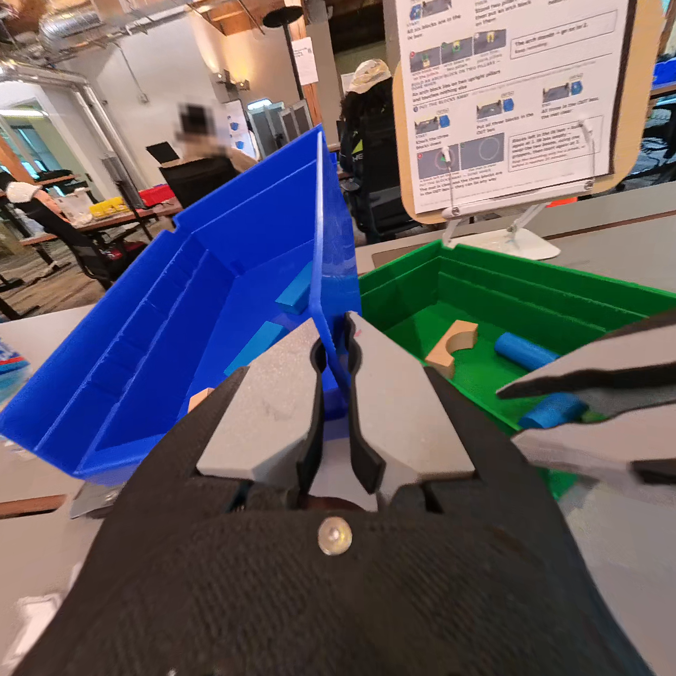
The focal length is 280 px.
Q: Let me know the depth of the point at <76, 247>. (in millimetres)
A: 2316 mm, roughly.
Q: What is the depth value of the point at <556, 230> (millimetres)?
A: Looks like 604 mm.
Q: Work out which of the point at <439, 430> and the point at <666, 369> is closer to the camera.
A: The point at <439, 430>, I think.
